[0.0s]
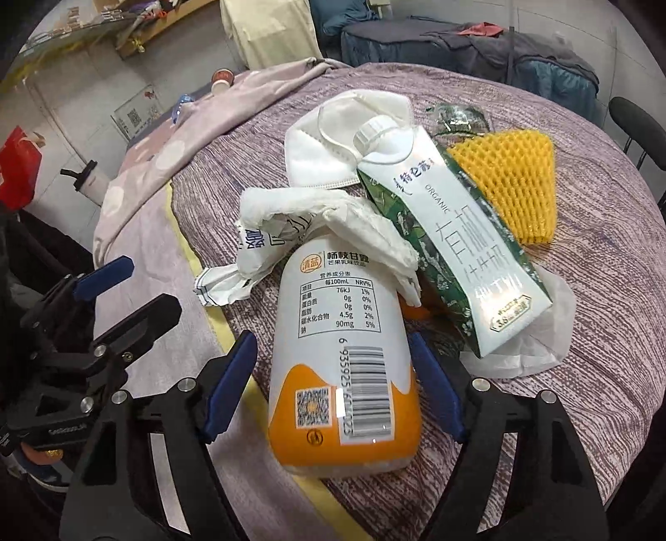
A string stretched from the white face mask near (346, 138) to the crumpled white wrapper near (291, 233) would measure 4.2 in.
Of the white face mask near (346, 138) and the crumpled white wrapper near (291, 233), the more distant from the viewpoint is the white face mask.
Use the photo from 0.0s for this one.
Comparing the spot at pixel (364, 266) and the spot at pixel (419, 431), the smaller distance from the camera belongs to the spot at pixel (419, 431).
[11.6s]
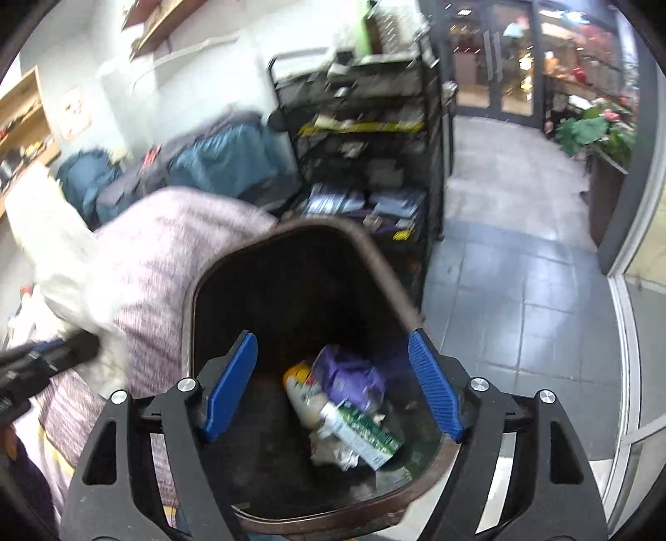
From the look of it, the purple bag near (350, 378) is 15.7 in from the camera.
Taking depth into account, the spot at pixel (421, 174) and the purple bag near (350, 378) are 17.8 in apart.
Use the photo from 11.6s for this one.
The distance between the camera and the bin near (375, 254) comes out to 9.8 in.
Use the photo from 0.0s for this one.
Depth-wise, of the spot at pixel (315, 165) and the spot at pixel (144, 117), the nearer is the spot at pixel (315, 165).
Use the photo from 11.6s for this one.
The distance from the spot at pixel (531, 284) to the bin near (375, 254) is 41.0 in.
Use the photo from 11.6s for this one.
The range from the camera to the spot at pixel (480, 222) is 50.8 in.
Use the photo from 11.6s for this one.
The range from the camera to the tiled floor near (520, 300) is 33.5 in.
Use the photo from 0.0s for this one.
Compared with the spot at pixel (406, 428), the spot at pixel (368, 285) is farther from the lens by 1.4 in.
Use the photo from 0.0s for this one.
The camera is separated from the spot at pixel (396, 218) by 4.7 in.
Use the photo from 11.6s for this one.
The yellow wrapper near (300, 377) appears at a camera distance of 16.7 in.
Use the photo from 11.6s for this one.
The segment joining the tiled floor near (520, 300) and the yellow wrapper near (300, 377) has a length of 36.9 in.
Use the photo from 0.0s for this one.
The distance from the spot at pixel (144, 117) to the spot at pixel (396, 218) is 78.2 in.
